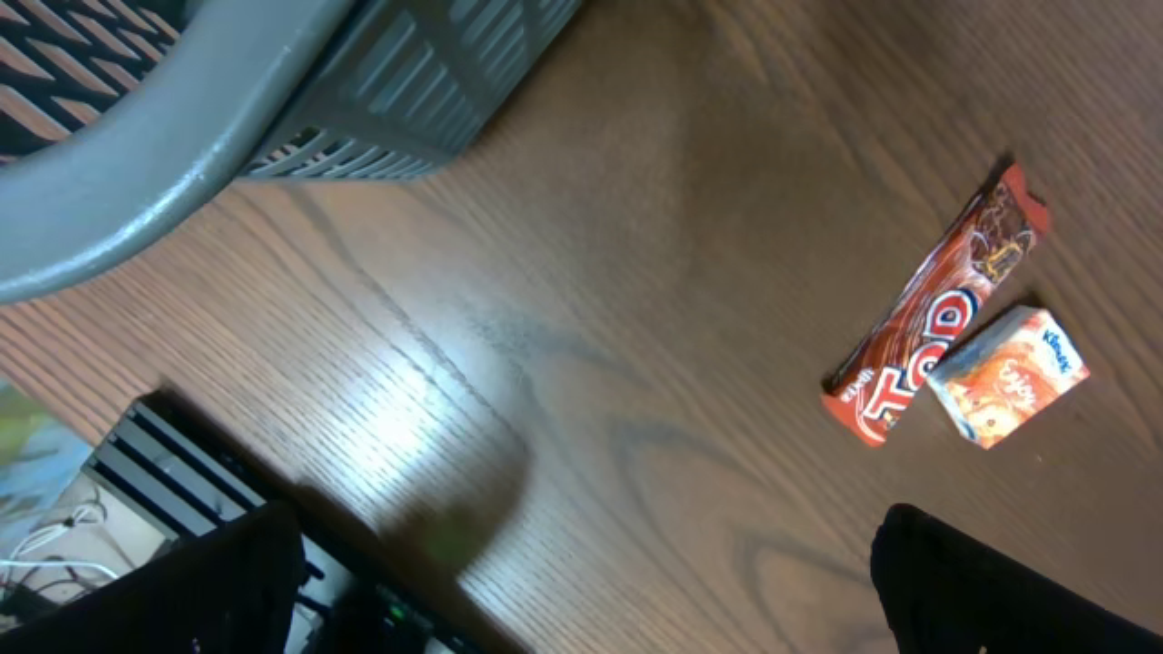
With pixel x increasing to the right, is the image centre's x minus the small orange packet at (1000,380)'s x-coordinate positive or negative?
negative
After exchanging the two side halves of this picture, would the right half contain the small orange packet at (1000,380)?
no
